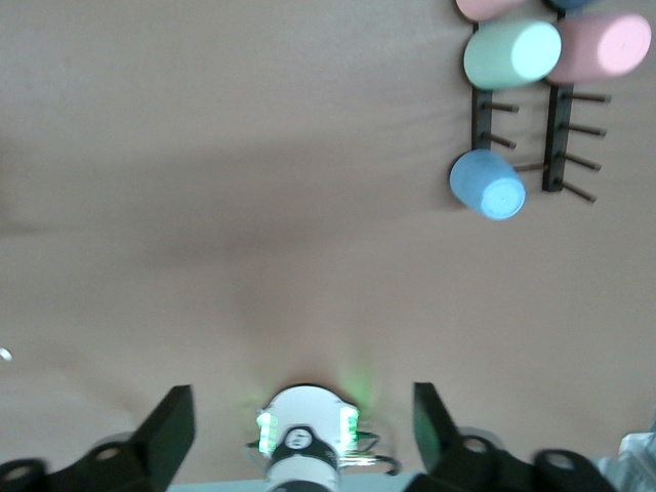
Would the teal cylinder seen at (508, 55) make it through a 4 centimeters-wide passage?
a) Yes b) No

b)

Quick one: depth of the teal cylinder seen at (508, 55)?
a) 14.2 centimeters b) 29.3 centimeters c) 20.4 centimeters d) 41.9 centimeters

d)

